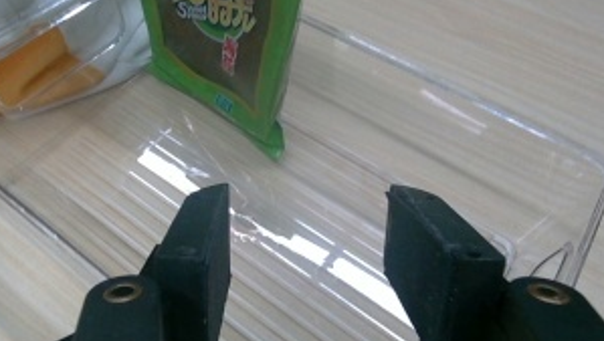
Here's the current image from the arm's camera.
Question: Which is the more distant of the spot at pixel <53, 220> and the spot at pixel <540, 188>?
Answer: the spot at pixel <540, 188>

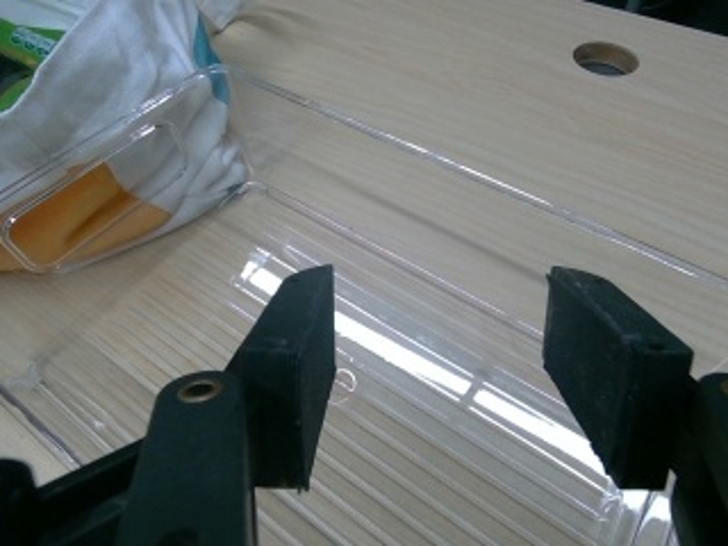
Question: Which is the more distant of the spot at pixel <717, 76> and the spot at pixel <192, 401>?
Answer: the spot at pixel <717, 76>

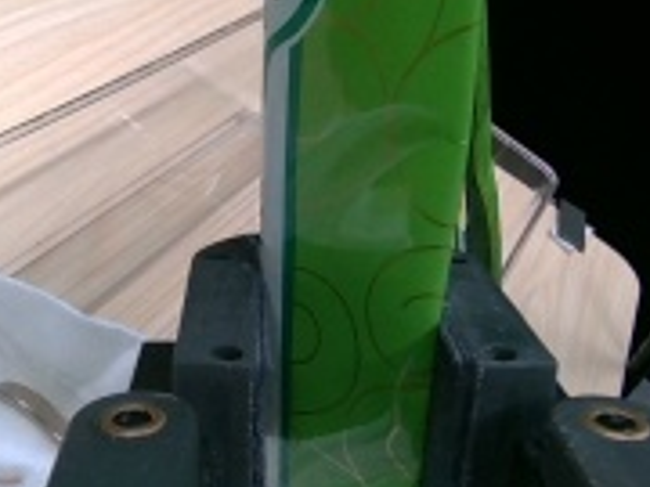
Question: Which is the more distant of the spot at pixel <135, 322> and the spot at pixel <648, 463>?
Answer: the spot at pixel <135, 322>

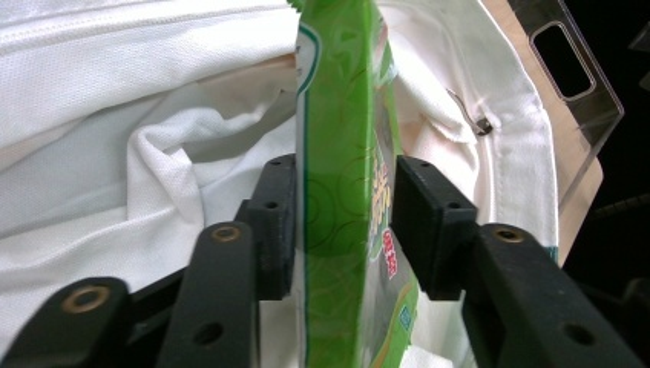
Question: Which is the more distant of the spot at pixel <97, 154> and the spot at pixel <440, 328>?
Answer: the spot at pixel <440, 328>

